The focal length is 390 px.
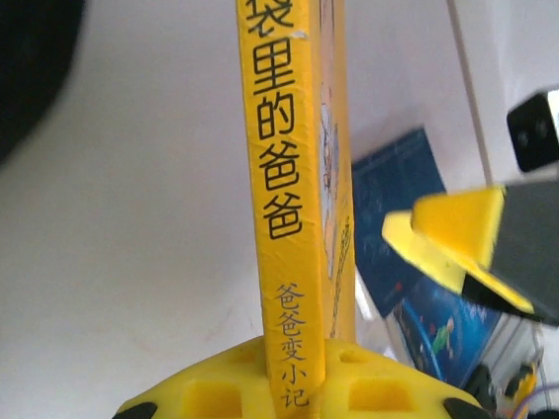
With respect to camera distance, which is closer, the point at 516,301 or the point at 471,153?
the point at 516,301

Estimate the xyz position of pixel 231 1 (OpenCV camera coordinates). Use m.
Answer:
(-0.034, -0.148, 0.277)

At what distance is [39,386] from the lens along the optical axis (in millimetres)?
183

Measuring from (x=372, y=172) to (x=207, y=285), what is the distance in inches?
7.53

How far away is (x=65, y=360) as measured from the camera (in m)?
0.191

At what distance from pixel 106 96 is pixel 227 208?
9.6 centimetres

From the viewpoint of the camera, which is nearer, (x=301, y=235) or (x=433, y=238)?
(x=301, y=235)

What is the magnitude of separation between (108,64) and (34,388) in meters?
0.168

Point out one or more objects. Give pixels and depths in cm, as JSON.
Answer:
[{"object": "yellow book", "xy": [287, 157], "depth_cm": 6.3}]

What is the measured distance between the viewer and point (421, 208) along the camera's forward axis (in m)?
0.170

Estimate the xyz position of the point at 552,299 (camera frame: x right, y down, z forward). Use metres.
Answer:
(0.104, 0.035, 0.143)

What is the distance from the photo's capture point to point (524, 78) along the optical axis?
54.3 centimetres

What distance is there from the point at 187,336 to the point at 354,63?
0.283 metres

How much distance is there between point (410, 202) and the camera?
0.391 metres

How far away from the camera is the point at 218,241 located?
0.253 m

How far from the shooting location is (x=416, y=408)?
0.064 m

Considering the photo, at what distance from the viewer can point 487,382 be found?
46.2 cm

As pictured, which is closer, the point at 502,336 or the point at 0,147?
the point at 0,147
